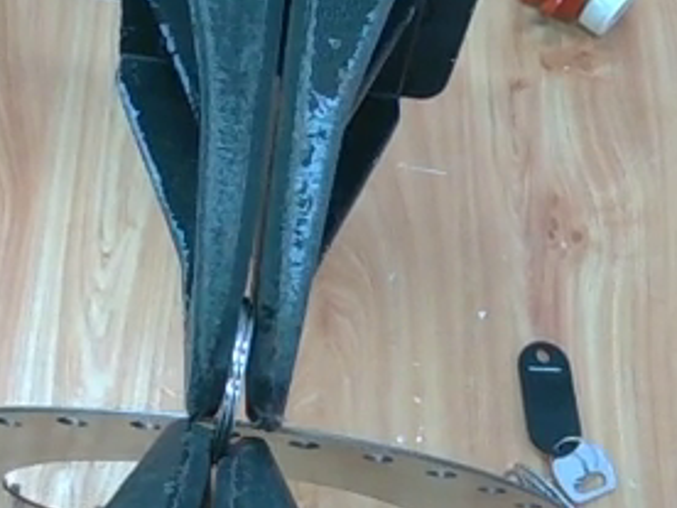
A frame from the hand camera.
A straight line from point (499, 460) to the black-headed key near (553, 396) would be 35 mm long.
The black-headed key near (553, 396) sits 425 mm from the camera.
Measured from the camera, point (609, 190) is 477 mm away.
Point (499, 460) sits 414 mm from the camera.
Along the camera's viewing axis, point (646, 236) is 469 mm out.
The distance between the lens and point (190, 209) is 165 mm.
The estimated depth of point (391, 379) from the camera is 423 mm.
